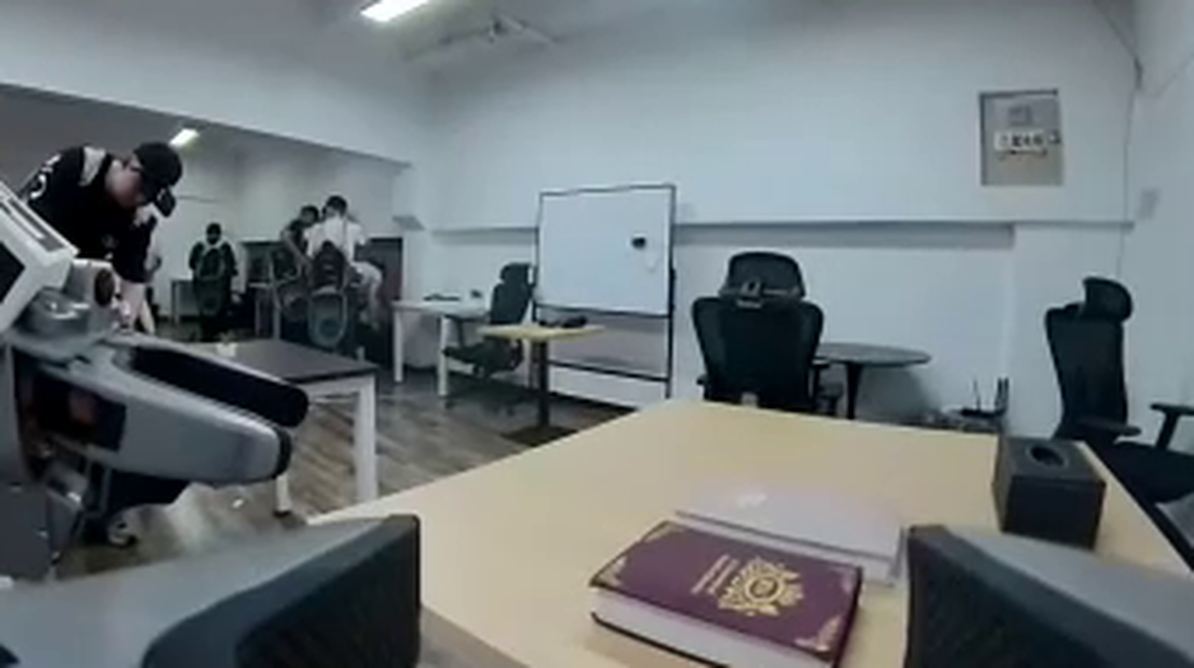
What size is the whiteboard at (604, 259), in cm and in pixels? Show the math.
Actual size ≈ 86.4 cm
Edges: (603, 307), (607, 188)
Apparent size = sqrt((607 - 603)^2 + (307 - 188)^2) = 119 px
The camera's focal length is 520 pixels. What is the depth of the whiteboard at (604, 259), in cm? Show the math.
Distance = focal length * actual size / apparent size = 520 * 86.4 / 119 = 377.5 cm
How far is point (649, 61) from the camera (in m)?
3.84
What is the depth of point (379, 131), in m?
4.60
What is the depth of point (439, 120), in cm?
507.4
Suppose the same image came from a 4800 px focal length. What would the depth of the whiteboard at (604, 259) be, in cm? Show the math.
Distance = focal length * actual size / apparent size = 4800 * 86.4 / 119 = 3485.0 cm
